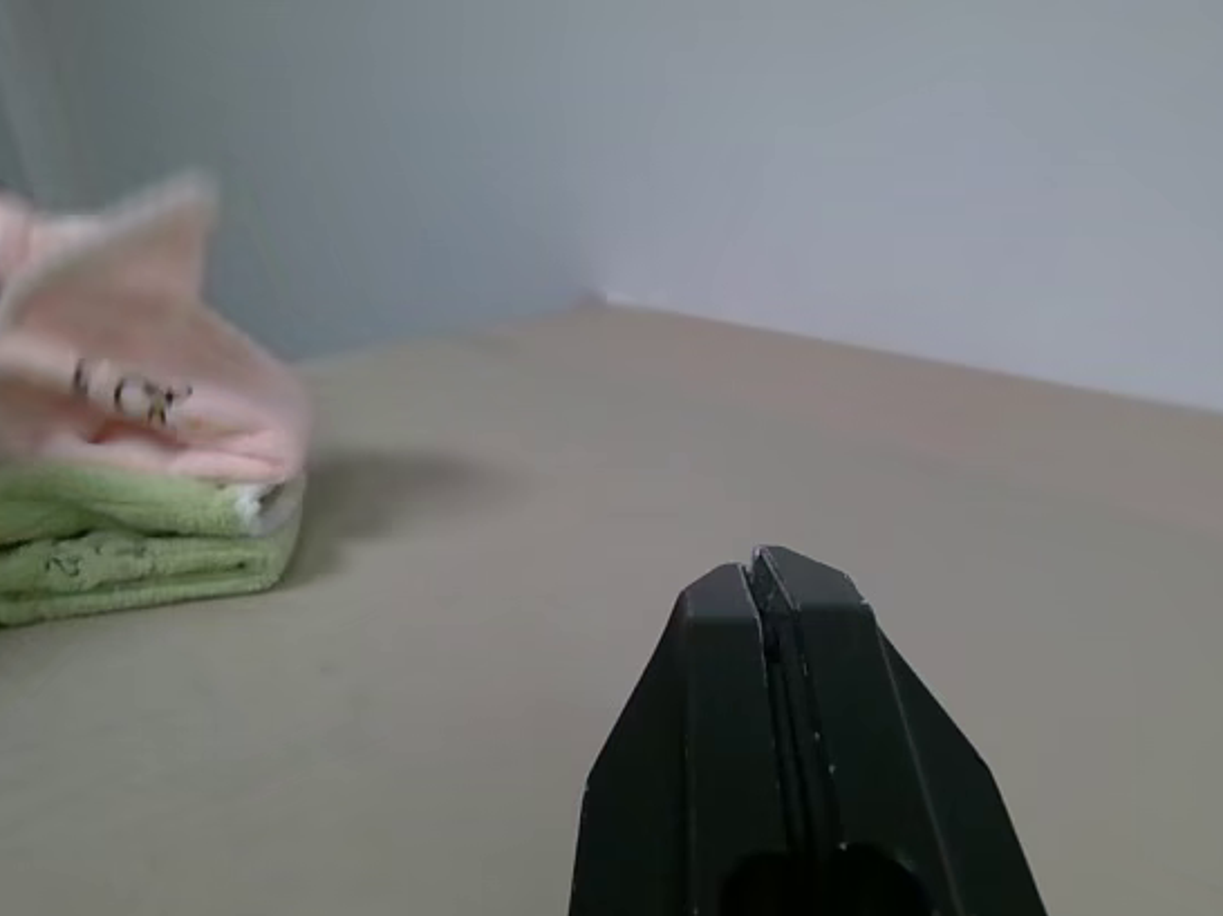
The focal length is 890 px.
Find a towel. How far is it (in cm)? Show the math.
Position in the image: (108, 368)
Edges: (133, 468), (161, 190)
Size in the image = sqrt((161 - 133)**2 + (468 - 190)**2) = 279 px
Physical size ~ 11.8 cm
Depth = focal length * physical size / size in the image = 890 * 11.8 / 279 = 37.6 cm
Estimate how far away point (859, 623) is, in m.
0.07
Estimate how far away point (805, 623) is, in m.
0.07
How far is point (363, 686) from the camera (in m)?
0.31
